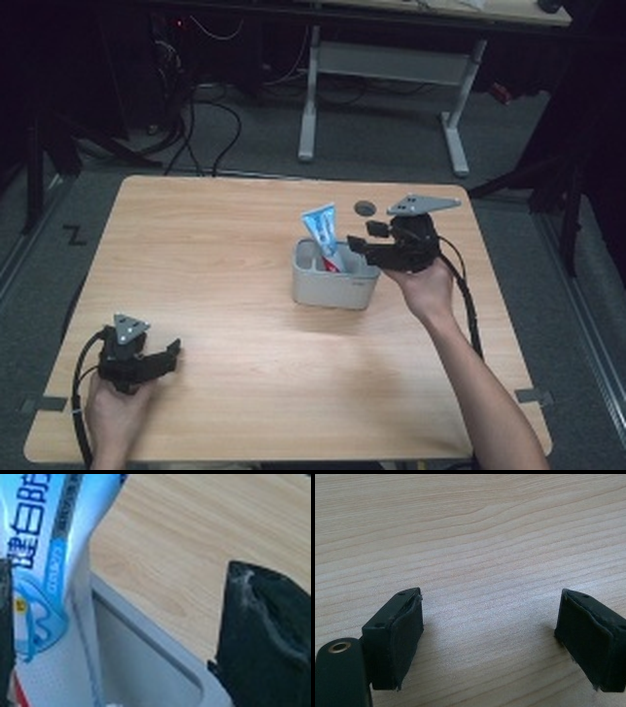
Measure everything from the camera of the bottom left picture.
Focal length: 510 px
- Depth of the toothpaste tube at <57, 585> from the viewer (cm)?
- 15 cm from the camera.
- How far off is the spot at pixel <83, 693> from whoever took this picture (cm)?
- The spot at pixel <83, 693> sits about 17 cm away.
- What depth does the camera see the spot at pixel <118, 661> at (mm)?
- 202 mm.
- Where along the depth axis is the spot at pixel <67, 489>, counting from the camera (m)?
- The camera is 0.15 m from the spot at pixel <67, 489>.
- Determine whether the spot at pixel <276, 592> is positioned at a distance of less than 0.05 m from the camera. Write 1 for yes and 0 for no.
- 0
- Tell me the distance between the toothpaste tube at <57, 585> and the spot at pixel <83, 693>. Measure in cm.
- ~4 cm
